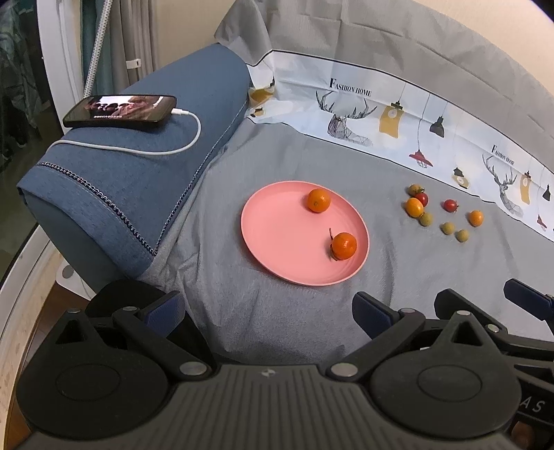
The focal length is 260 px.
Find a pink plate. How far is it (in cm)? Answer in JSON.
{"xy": [277, 238], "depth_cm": 37.8}
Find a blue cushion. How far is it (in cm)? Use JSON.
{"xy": [138, 166], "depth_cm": 25.5}
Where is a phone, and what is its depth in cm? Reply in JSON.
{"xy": [120, 111], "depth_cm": 26.5}
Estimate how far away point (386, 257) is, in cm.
38.4
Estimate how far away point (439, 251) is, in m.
0.408
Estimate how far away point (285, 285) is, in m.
0.333
